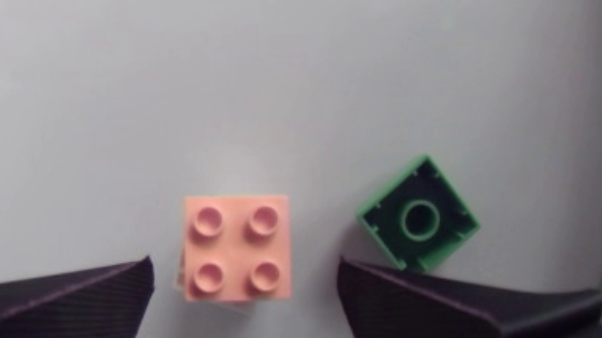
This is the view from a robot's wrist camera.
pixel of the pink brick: [234, 246]
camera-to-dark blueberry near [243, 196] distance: Dark blueberry not found.
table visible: Yes.
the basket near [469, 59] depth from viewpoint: Not in view.
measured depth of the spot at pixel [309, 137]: 137 millimeters.
